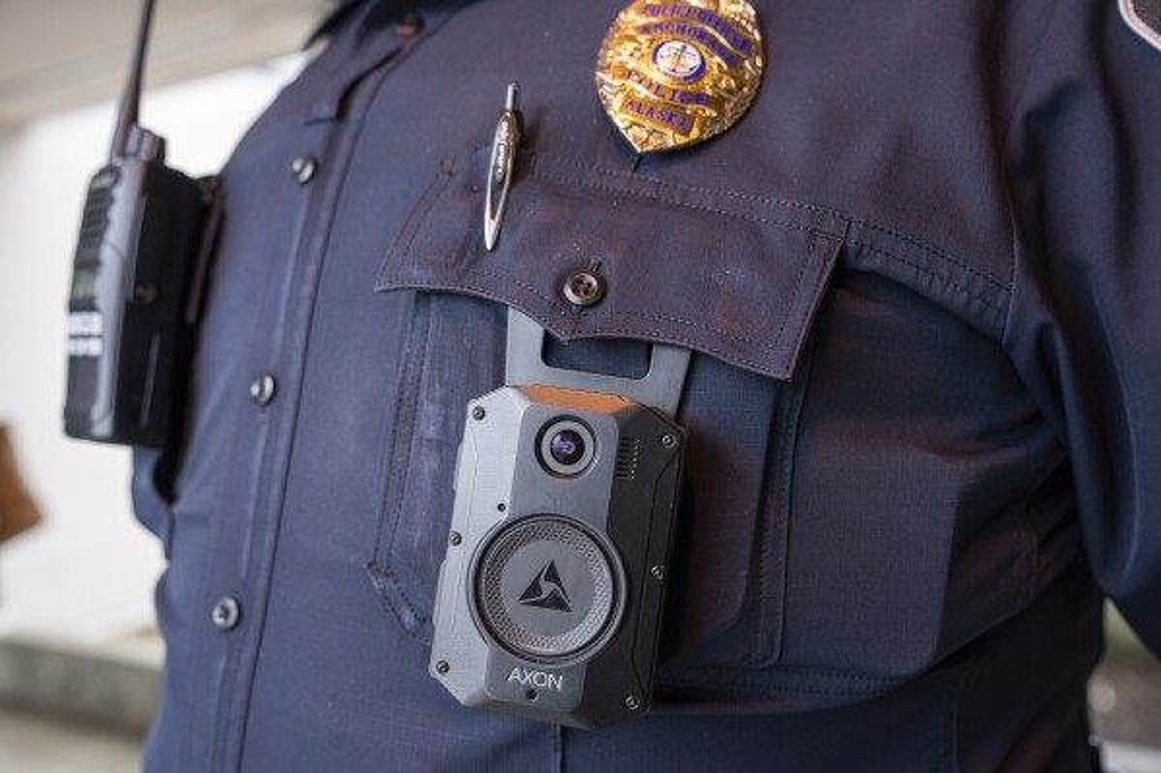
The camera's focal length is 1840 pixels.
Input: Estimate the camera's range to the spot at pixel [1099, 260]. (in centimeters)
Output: 53.2cm
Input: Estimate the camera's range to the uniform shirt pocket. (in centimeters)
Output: 53.3cm
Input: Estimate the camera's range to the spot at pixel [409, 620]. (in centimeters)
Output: 55.3cm
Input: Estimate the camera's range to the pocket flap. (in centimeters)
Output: 54.1cm
